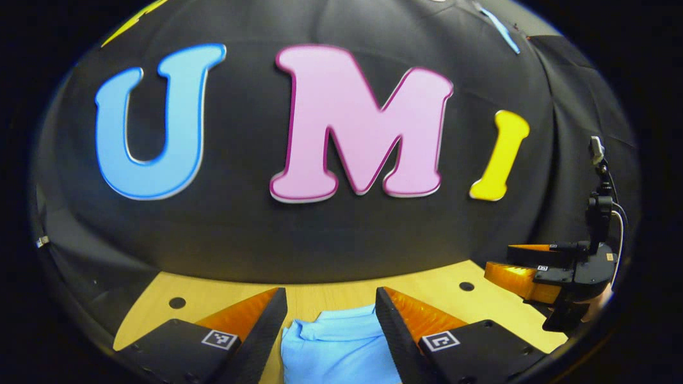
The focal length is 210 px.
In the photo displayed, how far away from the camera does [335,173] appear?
0.351 m

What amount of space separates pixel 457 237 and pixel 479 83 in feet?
1.585

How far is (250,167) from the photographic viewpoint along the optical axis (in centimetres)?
31.2

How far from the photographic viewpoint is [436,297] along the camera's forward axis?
53.6 cm

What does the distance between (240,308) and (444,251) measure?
2.000 ft

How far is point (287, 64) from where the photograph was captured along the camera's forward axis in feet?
0.830

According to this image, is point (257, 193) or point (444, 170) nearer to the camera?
point (257, 193)

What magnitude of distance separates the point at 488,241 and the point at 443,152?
482 mm

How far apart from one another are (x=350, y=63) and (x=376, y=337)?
0.649 m

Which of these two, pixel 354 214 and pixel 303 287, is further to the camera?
pixel 303 287

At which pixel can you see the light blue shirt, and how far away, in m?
(337, 354), 0.324 m

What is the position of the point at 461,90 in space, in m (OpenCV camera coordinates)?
(0.255, -0.247, 0.332)

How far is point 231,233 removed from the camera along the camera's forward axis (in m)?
0.363

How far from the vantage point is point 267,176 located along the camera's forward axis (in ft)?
1.067

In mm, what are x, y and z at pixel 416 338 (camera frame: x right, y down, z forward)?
(35, 76, 67)

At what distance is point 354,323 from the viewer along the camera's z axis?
0.430 meters

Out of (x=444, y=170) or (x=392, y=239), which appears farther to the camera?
(x=392, y=239)

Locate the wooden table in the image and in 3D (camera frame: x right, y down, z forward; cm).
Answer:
(321, 297), at (-5.8, 35.1, 53.2)

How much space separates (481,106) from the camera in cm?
35.3
